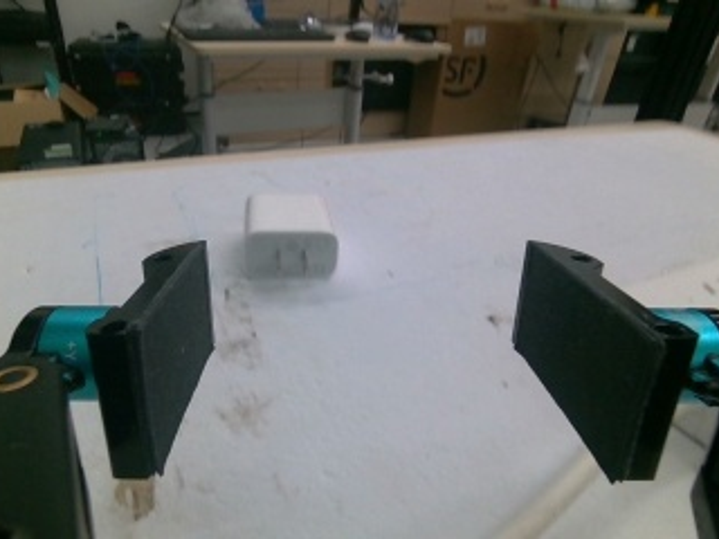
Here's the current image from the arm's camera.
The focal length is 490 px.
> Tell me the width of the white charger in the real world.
4.3 cm
